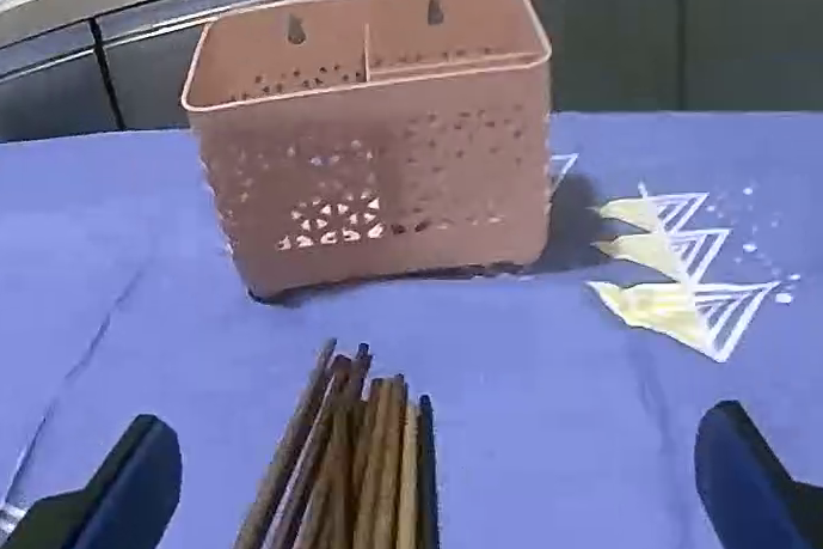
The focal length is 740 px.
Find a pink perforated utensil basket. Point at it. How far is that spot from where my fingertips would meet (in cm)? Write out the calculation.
Where the fingertips would meet: at (439, 432), depth ≈ 12.9 cm
Pink perforated utensil basket: at (370, 132), depth ≈ 31.4 cm
Ahead = object depth - fingertip depth = 31.4 - 12.9 = 18.5 cm
Right of the fingertips ≈ -2.8 cm
Down from the fingertips ≈ -7.8 cm
Distance = √(ahead² + right² + down²) = √(18.5² + (-2.8)² + (-7.8)²) = 20.3 cm
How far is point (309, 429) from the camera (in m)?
0.282
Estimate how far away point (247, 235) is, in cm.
33.8
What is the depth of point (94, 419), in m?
0.294
